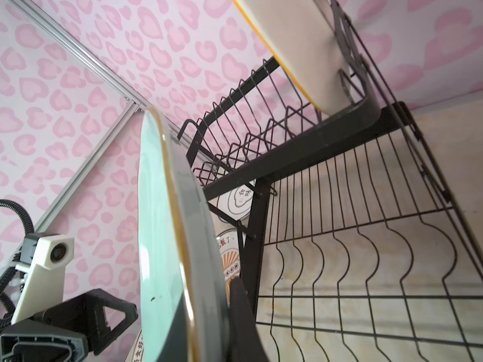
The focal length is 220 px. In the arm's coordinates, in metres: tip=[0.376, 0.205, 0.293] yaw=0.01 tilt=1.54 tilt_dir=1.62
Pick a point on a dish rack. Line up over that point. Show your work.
Dish rack: pixel (368, 280)
Going straight down, the gripper lands: below the picture
Error right in the picture ≈ 0.018 m
Error up in the picture ≈ 0.117 m
Picture right, in the arm's axes = (cos(yaw), sin(yaw)) = (cos(0.01), sin(0.01)) = (1.000, 0.010)
Picture up, in the arm's axes = (-sin(yaw), cos(yaw)) = (-0.010, 1.000)
Move = error right × picture right + error up × picture up = 0.018 × (1.000, 0.010) + 0.117 × (-0.010, 1.000) = (0.017, 0.117) m
Target = tip + move = (0.376, 0.205) + (0.017, 0.117) = (0.393, 0.322) m
Distance to move = √(0.017² + 0.117²) = 0.118 m
Lined up to begin with (within 0.02 m)? 0.118 ≥ 0.02, so no
